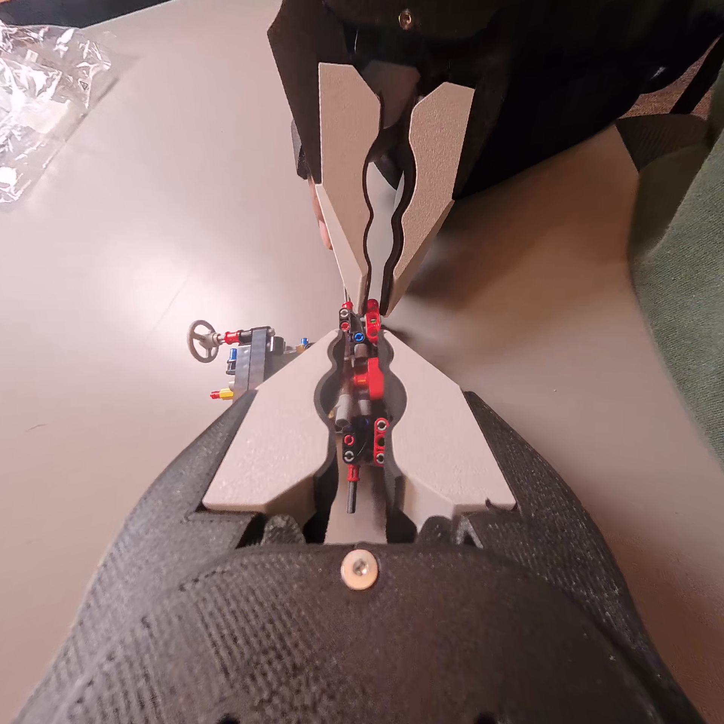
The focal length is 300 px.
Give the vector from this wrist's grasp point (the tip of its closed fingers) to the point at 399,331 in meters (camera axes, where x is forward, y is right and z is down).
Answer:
(0.044, 0.024, -0.005)

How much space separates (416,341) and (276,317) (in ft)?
0.327

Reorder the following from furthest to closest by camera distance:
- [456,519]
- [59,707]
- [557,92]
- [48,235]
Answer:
[48,235] > [557,92] > [456,519] > [59,707]

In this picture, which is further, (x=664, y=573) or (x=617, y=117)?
(x=617, y=117)

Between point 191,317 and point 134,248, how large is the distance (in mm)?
97

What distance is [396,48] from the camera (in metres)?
0.122

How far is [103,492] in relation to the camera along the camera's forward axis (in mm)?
196

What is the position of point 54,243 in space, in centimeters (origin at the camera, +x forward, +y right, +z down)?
(27.6, -28.0, -10.7)

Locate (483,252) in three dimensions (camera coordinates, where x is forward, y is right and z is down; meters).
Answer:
(0.204, 0.082, -0.074)

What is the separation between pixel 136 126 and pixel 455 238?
348mm

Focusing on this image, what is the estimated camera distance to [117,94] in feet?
1.091

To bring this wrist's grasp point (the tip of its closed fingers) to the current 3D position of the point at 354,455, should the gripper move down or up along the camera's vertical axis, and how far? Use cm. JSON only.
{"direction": "down", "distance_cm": 6.1}

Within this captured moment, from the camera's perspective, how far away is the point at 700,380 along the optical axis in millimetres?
147

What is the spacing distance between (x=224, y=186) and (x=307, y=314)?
0.502 feet

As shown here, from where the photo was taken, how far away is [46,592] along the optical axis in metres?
0.182

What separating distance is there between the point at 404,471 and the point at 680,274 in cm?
18.5

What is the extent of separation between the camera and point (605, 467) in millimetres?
155

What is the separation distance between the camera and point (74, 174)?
0.992 ft

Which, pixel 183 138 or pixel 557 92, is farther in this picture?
pixel 183 138

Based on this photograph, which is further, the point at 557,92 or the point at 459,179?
the point at 557,92

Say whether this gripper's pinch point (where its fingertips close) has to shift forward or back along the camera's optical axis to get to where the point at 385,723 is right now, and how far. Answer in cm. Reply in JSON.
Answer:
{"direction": "back", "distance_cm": 11.6}

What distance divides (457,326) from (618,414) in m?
0.096

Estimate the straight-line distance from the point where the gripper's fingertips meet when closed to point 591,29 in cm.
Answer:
23.4

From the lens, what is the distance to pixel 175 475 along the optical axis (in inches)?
2.73

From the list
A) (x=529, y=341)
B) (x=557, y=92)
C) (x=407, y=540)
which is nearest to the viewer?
(x=407, y=540)

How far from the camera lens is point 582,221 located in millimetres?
198

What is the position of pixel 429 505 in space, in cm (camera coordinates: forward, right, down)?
(6.7, 1.5, 3.1)
